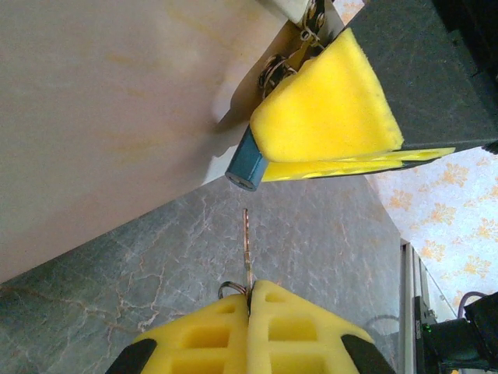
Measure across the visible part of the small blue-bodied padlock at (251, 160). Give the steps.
Actual size ≈ 1.0 cm
Edges: (235, 152), (265, 167)
Size in pixels = √((265 - 235)² + (167 - 152)²) = 34 px
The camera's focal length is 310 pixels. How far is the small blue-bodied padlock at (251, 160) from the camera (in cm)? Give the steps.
Depth = focal length × actual size / size in pixels = 310 × 1.0 / 34 = 9.1 cm
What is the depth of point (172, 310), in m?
0.17
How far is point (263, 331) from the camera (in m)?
0.06
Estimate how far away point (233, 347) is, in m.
0.06
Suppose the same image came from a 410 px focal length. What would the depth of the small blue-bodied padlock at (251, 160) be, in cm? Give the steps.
Depth = focal length × actual size / size in pixels = 410 × 1.0 / 34 = 12.1 cm
